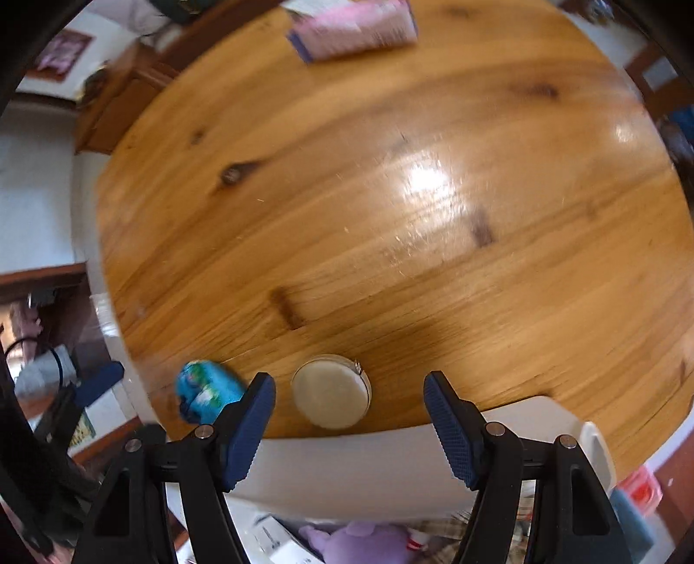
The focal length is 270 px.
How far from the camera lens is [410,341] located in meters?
0.17

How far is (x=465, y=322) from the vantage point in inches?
6.26

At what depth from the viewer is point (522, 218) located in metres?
0.13

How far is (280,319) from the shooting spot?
0.18 m

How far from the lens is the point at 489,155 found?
0.447ft

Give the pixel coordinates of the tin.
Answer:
(332, 391)

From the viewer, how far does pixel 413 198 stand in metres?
0.15

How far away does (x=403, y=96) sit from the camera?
0.14 metres

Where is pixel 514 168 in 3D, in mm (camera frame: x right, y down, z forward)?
(106, -82, 130)

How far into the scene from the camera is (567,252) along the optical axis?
0.396ft

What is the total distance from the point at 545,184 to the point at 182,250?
28.1cm

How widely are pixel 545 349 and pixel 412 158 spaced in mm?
150

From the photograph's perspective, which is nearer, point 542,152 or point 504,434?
point 504,434

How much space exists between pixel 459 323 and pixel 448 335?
10mm

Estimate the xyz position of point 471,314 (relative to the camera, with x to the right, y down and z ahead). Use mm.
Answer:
(79, 10, 157)

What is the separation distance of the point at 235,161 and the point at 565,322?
25.8cm

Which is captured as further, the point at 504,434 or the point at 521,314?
the point at 521,314

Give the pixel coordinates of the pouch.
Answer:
(208, 389)

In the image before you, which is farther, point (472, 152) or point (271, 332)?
point (271, 332)
